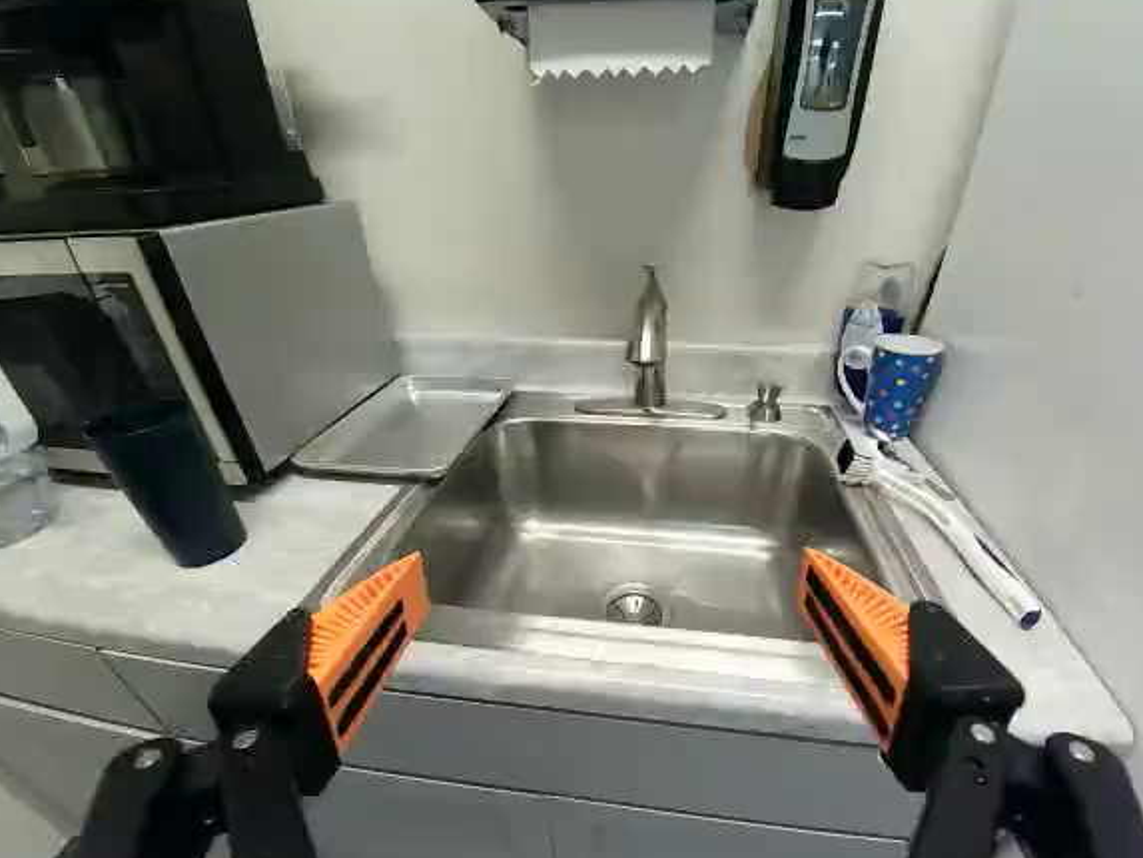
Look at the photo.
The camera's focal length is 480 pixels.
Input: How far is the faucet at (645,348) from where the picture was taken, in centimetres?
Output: The depth is 56.0 cm.
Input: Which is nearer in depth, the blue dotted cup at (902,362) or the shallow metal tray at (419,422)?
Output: That's the blue dotted cup.
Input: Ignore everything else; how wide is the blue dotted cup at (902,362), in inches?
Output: It measures about 5.4 in.
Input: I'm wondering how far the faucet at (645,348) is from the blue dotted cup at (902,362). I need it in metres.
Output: Close to 0.369 m.
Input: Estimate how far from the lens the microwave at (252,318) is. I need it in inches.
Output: 22.5 in, roughly.
